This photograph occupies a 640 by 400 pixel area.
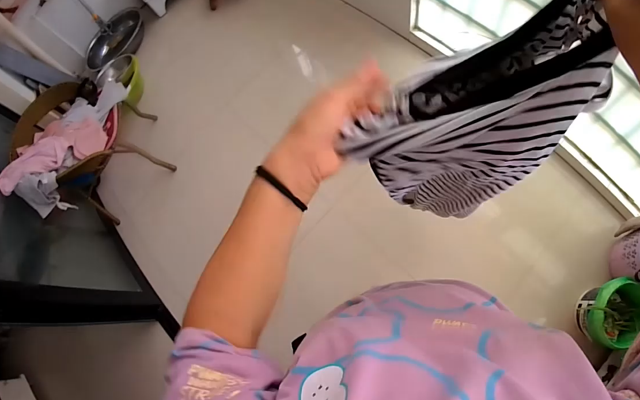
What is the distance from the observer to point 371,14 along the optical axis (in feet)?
5.078

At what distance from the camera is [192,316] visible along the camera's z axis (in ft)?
1.026

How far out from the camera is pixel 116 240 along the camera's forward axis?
1.452m

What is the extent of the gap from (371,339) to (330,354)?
35 millimetres

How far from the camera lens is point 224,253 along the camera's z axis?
32.0cm

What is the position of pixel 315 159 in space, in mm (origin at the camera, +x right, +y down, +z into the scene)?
(-5, -39, 337)

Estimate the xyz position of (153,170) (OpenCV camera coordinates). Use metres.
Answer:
(-0.870, -0.152, 1.679)

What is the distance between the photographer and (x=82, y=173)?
123.7cm

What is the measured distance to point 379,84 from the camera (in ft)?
1.140

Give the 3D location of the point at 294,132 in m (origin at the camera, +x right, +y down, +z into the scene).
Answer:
(-0.025, -0.062, 0.326)

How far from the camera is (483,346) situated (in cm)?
24.4

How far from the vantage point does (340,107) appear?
0.332 metres

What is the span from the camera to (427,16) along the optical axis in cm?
134.0
